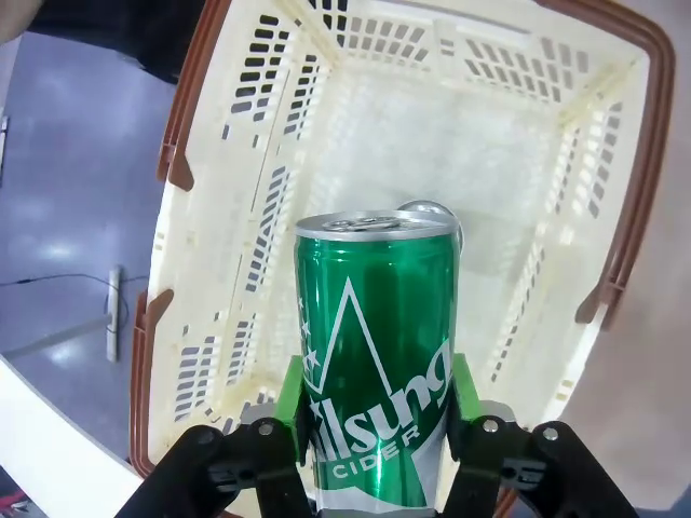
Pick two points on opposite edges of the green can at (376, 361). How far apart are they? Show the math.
Physical span ≈ 4.5 cm
Edge pixels: (302, 356), (451, 366)
Span in the image = sqrt((451 - 302)^2 + (366 - 356)^2) = 149 px
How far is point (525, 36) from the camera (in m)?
0.18
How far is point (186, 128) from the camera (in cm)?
20.0
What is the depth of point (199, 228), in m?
0.25
